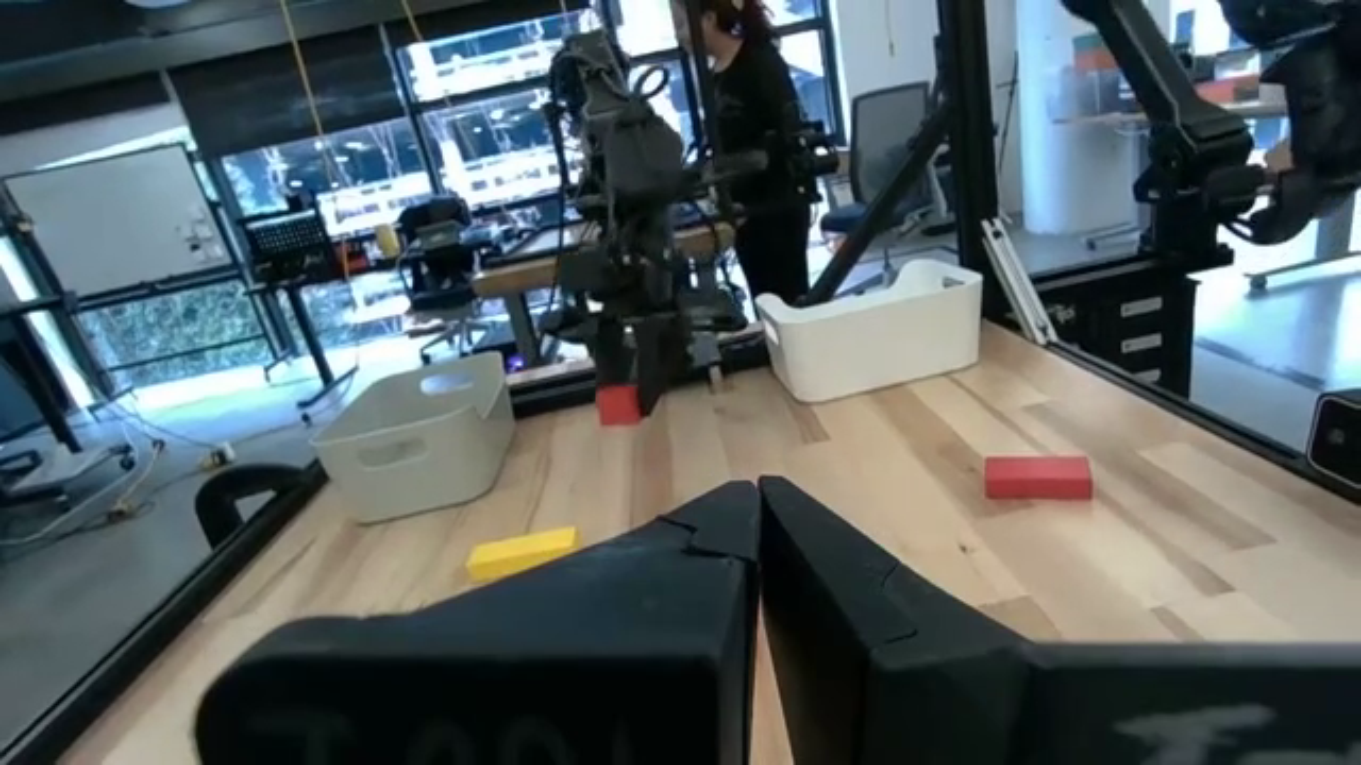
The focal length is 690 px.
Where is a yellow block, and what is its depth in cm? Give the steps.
Position in the image: (507, 555)
Opposite edges: (466, 567), (575, 540)
Apparent span = sqrt((575 - 466)^2 + (567 - 540)^2) = 112 px
Physical span ≈ 7.6 cm
Depth = focal length * physical span / apparent span = 690 * 7.6 / 112 = 46.8 cm
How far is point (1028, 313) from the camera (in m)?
0.68
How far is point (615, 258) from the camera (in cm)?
51.7
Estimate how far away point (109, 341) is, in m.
4.04
